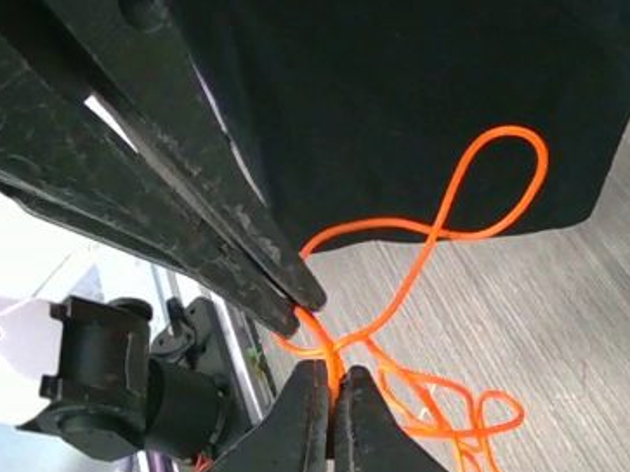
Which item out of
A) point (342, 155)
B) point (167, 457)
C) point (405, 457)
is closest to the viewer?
point (405, 457)

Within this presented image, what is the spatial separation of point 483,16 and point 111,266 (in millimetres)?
541

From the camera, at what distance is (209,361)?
1.859ft

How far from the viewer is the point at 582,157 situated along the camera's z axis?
12.04 inches

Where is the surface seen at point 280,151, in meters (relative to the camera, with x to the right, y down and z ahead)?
(-0.013, -0.032, 0.289)

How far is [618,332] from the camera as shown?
0.372 meters

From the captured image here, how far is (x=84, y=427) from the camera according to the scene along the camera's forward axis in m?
0.435

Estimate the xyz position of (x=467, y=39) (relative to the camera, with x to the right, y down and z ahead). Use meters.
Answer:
(0.053, -0.068, 0.264)

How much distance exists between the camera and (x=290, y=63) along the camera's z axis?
0.258m

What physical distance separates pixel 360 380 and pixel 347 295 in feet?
1.261

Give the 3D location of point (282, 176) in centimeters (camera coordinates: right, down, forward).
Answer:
(-1.3, -2.3, 30.0)

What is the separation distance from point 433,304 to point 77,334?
21.4cm

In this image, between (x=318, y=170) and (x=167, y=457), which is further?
(x=167, y=457)

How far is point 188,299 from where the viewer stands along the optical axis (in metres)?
0.629

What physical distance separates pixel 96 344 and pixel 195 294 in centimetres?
17.4

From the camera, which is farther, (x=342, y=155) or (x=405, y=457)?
(x=342, y=155)

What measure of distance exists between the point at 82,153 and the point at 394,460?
79mm

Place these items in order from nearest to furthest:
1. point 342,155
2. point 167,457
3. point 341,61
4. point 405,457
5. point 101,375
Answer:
point 405,457 < point 341,61 < point 342,155 < point 101,375 < point 167,457

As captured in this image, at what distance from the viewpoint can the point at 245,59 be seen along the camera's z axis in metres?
0.254

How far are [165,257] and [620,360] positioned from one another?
28.2 centimetres

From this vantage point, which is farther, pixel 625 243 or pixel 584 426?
pixel 625 243

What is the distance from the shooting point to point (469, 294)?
1.453 feet

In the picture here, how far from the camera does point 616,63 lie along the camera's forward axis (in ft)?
0.890
